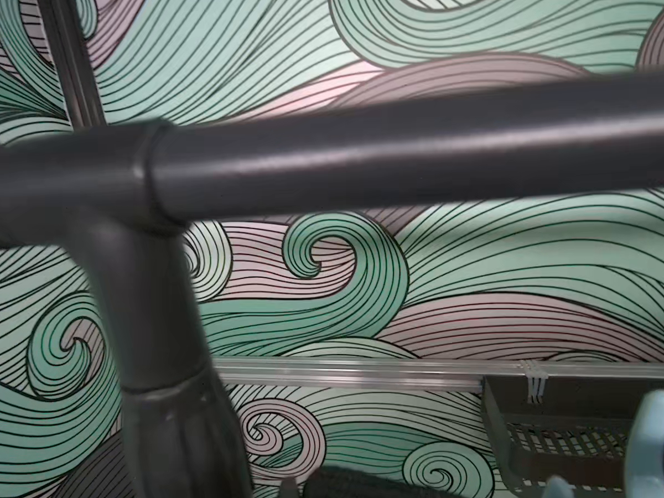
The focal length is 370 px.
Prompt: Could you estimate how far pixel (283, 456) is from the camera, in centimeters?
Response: 62.0 cm

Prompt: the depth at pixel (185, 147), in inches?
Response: 2.6 in

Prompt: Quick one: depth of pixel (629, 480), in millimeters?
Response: 183 mm

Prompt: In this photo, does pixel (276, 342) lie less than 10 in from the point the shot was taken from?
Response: no

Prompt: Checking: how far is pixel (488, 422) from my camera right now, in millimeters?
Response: 464 mm

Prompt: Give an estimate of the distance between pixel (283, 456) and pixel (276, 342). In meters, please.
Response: 0.214 m

